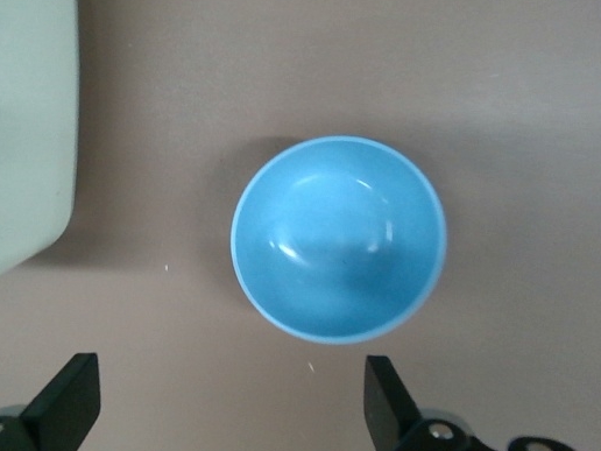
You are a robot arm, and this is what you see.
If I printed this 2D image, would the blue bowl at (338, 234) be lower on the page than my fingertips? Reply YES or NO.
NO
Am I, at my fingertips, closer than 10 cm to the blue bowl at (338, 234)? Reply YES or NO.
NO
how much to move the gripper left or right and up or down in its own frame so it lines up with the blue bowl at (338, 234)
right by 6.7 cm and up by 3.1 cm
